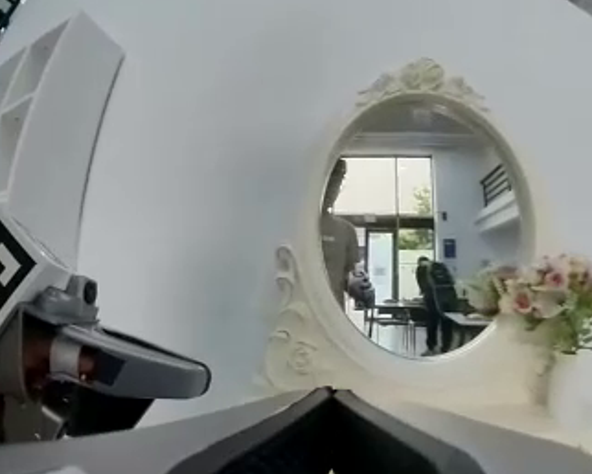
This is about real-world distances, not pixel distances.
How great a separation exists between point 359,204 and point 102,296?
0.77 metres

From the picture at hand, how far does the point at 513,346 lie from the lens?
0.41 meters

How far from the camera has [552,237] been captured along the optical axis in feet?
1.38

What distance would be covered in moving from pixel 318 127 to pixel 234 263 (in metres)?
0.38

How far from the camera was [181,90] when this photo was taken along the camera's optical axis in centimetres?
77.9

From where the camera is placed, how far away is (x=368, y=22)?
0.67 metres

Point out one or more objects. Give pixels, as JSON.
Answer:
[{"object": "mirror", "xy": [416, 226]}]

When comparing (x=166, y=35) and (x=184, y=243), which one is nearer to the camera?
(x=184, y=243)

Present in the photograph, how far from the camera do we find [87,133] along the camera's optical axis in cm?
80.5

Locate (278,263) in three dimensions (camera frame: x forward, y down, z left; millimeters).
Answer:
(573, 55, 37)

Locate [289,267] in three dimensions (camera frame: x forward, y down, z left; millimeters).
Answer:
(558, 61, 13)

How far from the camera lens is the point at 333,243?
57.5 centimetres

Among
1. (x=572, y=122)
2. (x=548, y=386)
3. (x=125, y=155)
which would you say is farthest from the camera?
(x=125, y=155)

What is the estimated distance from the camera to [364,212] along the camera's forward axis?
1.992ft

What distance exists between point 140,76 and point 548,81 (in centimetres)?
123.6

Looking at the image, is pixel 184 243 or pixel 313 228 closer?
pixel 313 228

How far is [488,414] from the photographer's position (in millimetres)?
385

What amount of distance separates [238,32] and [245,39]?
5.1 cm
